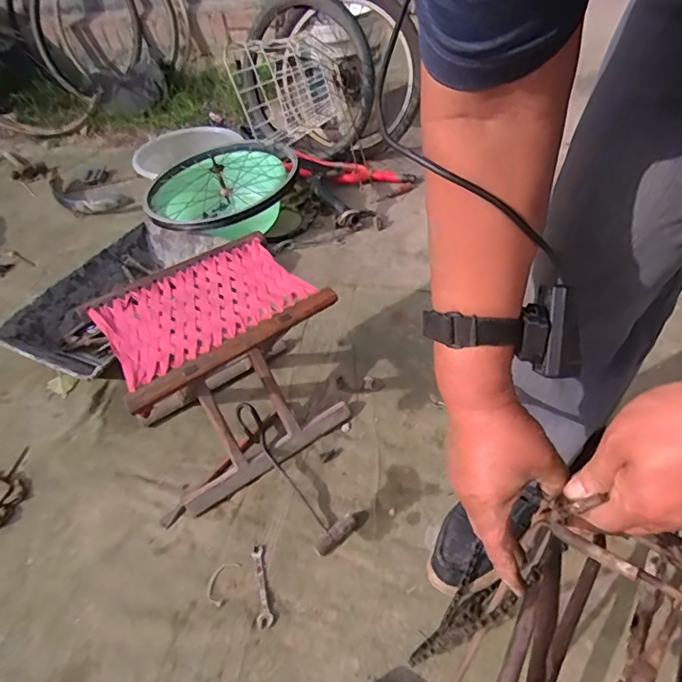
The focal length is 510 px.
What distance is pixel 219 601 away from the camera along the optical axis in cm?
73.0

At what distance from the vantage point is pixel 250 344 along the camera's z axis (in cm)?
70.1

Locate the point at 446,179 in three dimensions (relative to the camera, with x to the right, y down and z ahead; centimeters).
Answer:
(7.0, -10.8, 34.1)

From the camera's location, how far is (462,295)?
0.366 metres

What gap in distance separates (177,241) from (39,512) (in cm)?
69.3

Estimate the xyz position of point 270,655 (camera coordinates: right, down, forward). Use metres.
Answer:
(-0.094, 0.418, 0.676)

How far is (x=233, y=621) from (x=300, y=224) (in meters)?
1.000

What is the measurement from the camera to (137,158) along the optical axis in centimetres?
145.8

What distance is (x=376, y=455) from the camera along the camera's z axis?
2.868 feet

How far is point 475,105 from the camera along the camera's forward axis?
308 millimetres

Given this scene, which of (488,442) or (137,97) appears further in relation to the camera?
(137,97)

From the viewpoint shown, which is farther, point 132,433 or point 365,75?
point 365,75

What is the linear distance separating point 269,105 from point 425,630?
4.127 feet

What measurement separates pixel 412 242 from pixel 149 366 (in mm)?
805

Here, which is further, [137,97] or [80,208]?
[137,97]

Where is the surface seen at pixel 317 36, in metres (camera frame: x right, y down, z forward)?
(-0.063, -0.823, 1.375)

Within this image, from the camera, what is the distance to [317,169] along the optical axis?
4.700 feet

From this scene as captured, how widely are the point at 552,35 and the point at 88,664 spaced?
85.9 cm

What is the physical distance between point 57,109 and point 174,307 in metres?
1.538

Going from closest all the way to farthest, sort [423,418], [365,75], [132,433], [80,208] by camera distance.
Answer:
[423,418], [132,433], [365,75], [80,208]

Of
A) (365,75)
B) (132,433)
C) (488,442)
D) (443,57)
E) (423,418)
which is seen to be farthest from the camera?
(365,75)

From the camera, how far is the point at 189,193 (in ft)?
4.214

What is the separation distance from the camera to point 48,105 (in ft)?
5.935
